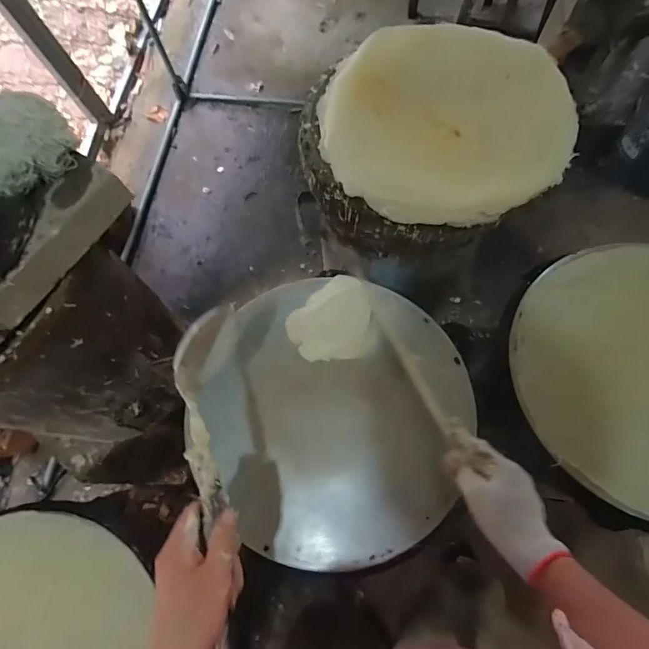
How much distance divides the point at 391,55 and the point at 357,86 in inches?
2.82

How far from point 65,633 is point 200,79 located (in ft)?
6.395

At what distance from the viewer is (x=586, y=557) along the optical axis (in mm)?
1074

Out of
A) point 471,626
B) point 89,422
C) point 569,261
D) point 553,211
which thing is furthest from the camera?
point 553,211

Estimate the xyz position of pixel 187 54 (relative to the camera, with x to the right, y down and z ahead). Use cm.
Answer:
(-61.1, -120.2, 188.7)

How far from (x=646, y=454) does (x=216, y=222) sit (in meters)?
1.470

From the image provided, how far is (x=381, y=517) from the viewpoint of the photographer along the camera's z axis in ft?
1.747

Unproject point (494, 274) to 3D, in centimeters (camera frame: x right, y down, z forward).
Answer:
(58.6, -17.1, 146.1)

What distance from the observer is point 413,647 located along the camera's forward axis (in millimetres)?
473

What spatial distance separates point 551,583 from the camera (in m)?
0.394

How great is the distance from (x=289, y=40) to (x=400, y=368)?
1867 millimetres

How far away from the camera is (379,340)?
601mm

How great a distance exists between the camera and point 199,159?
1696 mm

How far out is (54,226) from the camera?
0.546 metres

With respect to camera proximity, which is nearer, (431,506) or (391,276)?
(431,506)

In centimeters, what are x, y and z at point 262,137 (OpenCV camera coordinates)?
(-25.1, -75.3, 170.9)

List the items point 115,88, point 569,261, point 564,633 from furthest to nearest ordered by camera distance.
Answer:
point 115,88
point 569,261
point 564,633

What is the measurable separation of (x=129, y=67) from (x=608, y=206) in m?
2.113

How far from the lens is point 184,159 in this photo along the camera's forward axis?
169.7cm

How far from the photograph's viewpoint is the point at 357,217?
2.265 ft

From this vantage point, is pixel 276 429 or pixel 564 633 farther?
pixel 276 429

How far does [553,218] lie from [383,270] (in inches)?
40.14
